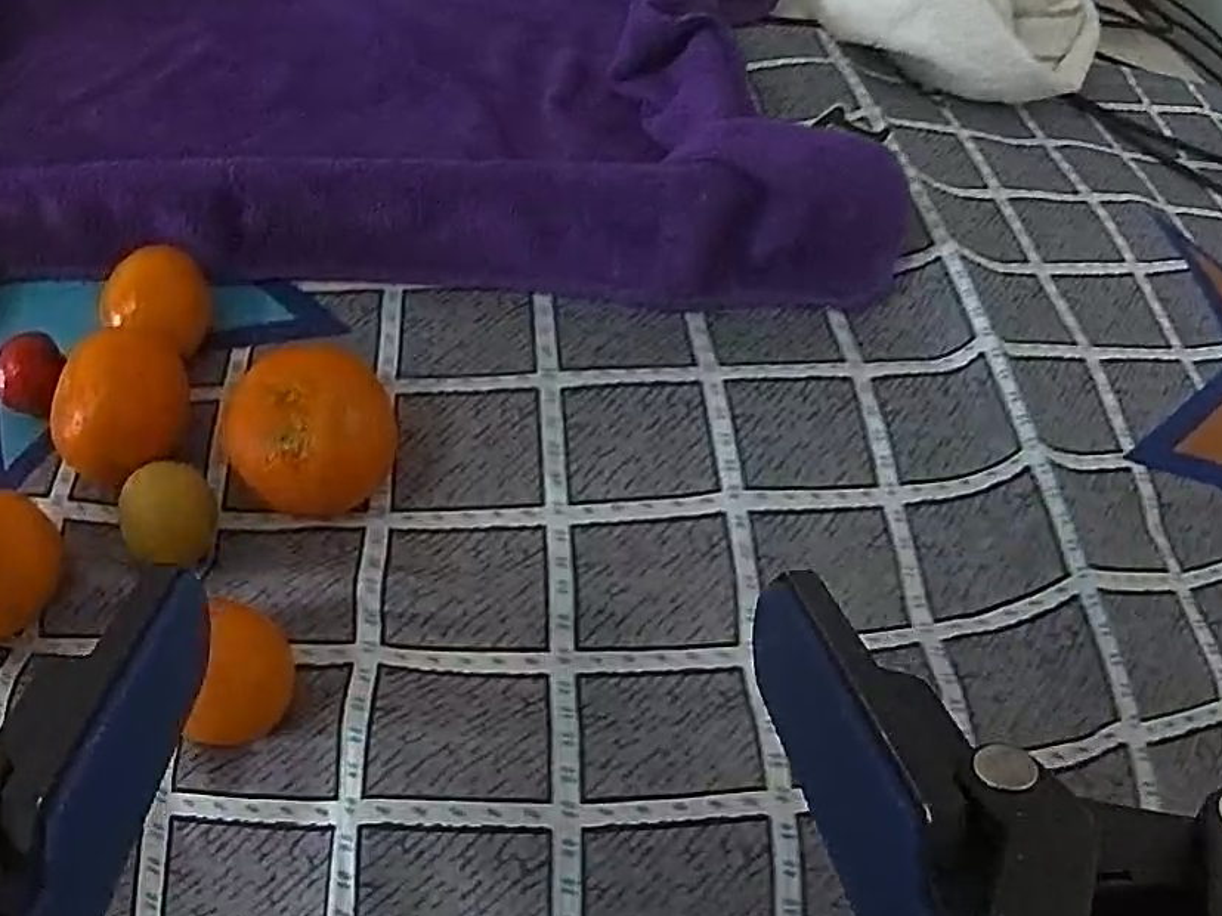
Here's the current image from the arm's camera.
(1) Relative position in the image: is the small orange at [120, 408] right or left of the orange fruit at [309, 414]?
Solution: left
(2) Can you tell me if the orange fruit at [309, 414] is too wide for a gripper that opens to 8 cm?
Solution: no
